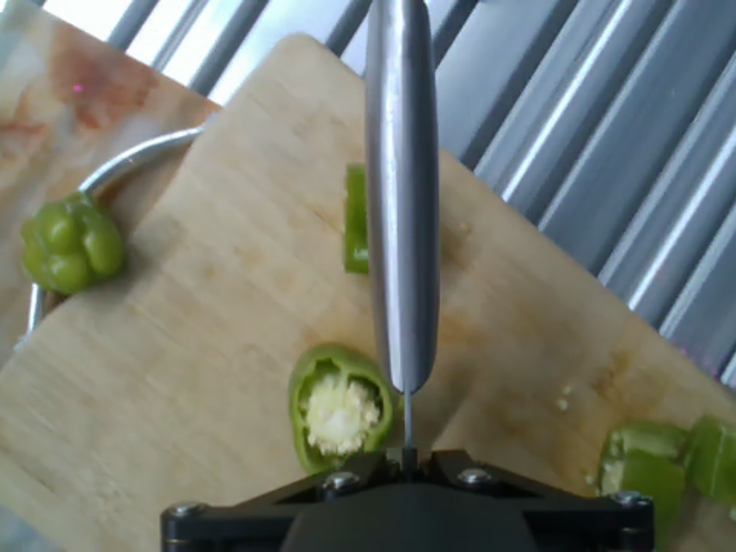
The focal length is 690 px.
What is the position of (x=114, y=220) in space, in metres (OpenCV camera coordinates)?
(-0.108, -0.024, 0.307)

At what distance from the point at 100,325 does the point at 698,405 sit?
10.36 inches

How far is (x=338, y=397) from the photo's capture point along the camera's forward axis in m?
0.282

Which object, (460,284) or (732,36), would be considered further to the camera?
(732,36)

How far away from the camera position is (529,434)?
11.75 inches

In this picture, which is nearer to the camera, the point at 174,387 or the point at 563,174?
the point at 174,387

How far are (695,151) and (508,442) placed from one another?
0.539 feet

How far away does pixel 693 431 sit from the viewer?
11.87 inches

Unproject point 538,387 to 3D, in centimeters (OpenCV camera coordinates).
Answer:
(7.5, 4.9, 29.8)

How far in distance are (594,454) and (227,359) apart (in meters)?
0.164

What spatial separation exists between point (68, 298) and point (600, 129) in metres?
0.248

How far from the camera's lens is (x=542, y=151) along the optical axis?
31.8 centimetres

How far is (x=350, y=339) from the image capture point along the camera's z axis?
0.298 metres

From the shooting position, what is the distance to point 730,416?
0.313m

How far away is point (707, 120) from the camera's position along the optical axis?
0.321 metres

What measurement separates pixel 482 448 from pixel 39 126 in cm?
23.5

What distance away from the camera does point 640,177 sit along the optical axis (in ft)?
1.049

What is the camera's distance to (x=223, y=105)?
31.3cm

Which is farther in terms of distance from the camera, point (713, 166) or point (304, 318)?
point (713, 166)

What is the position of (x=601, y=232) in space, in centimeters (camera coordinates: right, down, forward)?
(11.0, -2.1, 31.9)

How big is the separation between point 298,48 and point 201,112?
0.051 m
